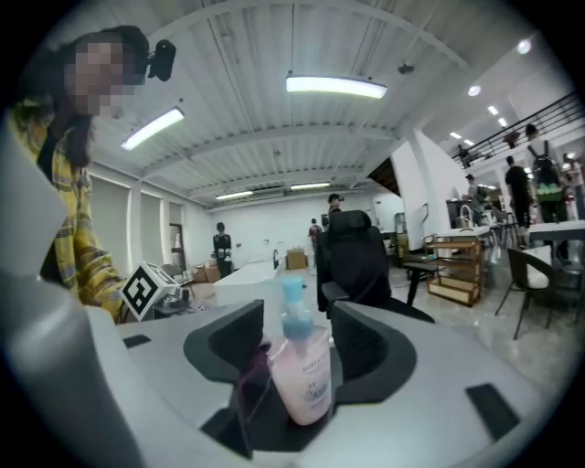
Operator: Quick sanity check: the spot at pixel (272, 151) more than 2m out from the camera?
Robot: yes
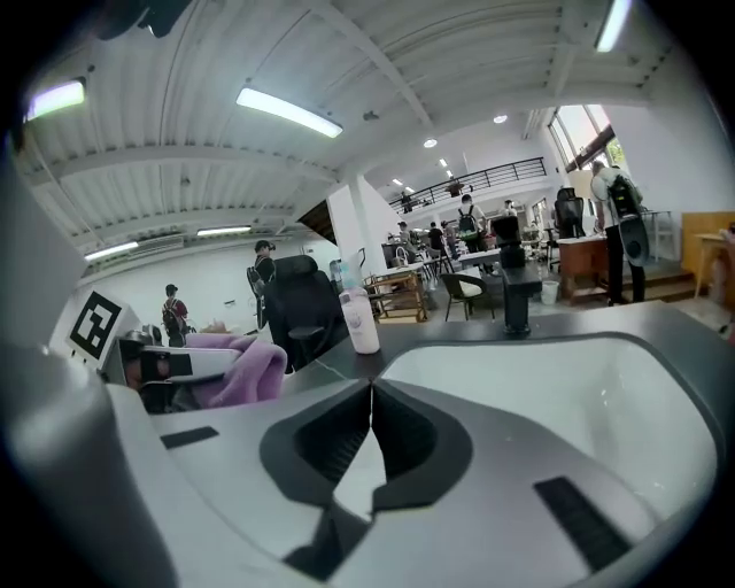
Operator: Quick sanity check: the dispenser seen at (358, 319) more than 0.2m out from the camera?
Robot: yes
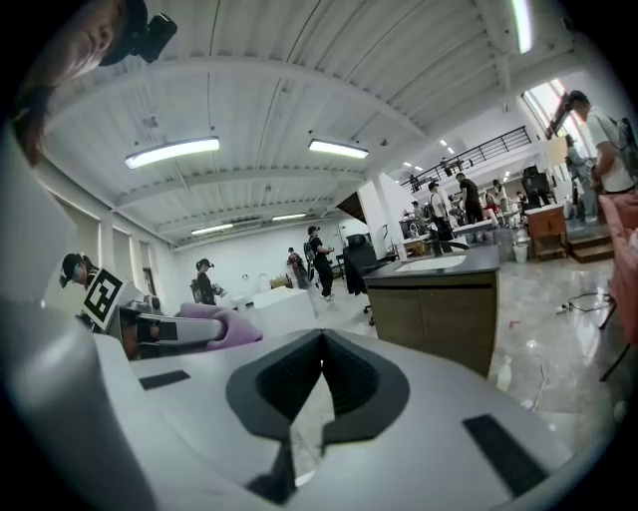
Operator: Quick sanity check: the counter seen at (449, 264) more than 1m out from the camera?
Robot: no
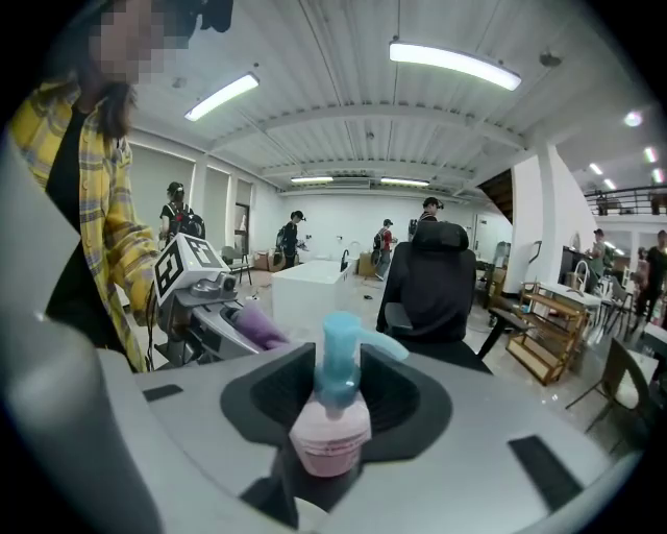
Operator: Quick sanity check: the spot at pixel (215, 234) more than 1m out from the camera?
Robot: yes
